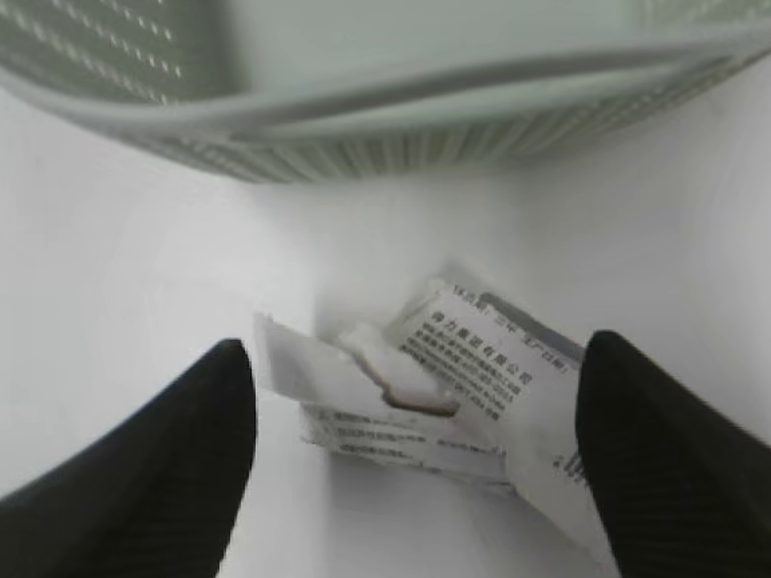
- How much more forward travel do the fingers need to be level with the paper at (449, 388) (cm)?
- Roughly 3.0 cm.
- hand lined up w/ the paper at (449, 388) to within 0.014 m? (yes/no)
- No.
